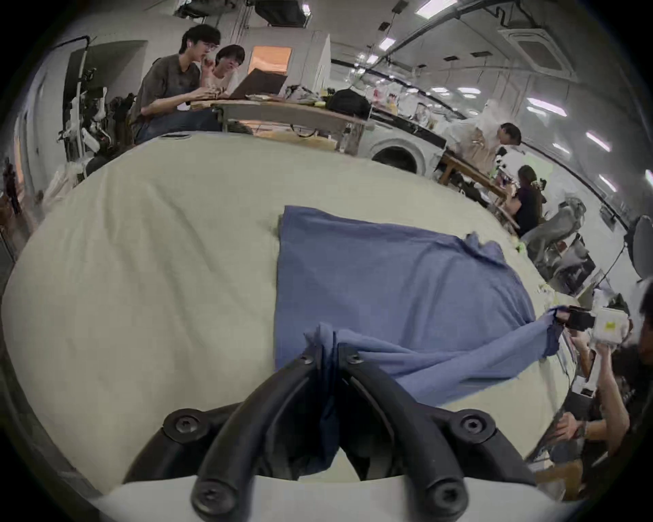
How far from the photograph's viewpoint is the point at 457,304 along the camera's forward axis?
0.890 ft

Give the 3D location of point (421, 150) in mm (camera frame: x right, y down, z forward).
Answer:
(635, -750, 1067)

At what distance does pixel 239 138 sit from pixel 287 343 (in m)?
0.86

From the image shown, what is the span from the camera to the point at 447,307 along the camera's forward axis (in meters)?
0.26

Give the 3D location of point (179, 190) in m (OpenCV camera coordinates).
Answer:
(-0.301, -0.146, 0.303)

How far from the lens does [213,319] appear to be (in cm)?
17.2

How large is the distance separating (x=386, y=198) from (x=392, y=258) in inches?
11.07

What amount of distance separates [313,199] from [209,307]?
0.29m

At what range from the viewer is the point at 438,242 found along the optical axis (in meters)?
0.38

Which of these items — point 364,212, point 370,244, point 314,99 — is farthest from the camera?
point 314,99

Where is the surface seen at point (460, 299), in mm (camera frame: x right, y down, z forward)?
(231, 66, 281)

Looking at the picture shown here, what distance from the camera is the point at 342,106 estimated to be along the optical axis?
0.87 meters

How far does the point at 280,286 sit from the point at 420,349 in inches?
7.31

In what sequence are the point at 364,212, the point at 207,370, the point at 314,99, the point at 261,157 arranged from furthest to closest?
1. the point at 314,99
2. the point at 261,157
3. the point at 364,212
4. the point at 207,370

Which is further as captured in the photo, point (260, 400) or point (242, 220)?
point (242, 220)

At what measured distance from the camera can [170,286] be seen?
0.18m

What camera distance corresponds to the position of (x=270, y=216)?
311mm

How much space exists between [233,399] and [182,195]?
0.36 metres

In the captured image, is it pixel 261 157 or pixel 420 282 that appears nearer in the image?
pixel 420 282

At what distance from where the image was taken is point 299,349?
0.17m

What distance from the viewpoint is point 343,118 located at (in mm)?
824

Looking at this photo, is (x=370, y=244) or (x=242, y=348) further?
(x=370, y=244)

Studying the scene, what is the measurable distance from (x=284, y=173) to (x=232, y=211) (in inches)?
8.72
